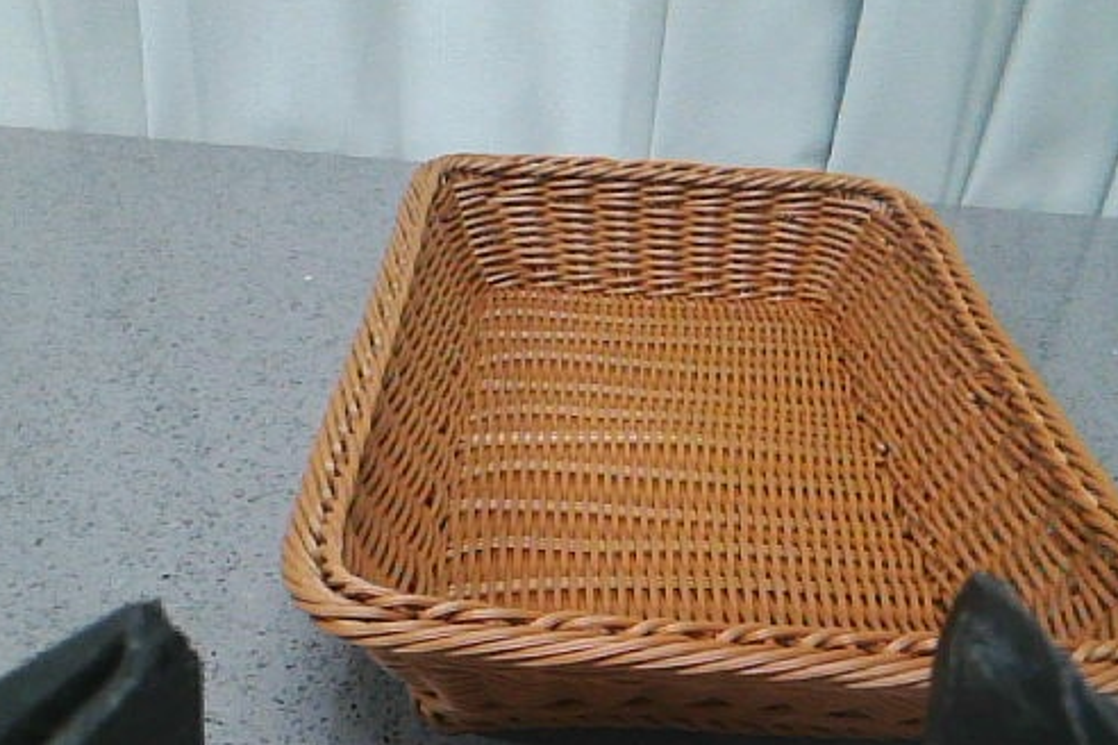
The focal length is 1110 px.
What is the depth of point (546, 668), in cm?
26.8
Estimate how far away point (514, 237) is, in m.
0.542
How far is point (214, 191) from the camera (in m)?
0.642
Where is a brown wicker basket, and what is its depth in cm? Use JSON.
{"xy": [680, 432], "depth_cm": 45.3}
